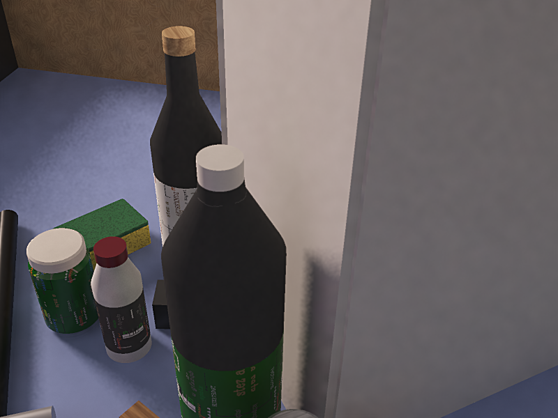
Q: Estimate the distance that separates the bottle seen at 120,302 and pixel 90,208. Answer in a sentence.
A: In the real scene, the bottle seen at 120,302 and pixel 90,208 are separated by 29.4 centimetres, point to point.
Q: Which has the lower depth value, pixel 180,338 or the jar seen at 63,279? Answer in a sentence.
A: Of pixel 180,338 and the jar seen at 63,279, the lower depth value goes to pixel 180,338.
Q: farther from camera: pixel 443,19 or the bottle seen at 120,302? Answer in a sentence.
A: Out of pixel 443,19 and the bottle seen at 120,302, the one further from the camera is the bottle seen at 120,302.
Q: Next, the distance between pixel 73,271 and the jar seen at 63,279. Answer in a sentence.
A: The actual distance between pixel 73,271 and the jar seen at 63,279 is close to 1.3 centimetres.
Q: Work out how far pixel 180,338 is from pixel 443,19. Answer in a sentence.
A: The distance separating pixel 180,338 and pixel 443,19 is roughly 27.8 centimetres.
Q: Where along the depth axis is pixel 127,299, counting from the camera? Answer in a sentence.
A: From where the picture was taken, pixel 127,299 is about 59.1 centimetres away.
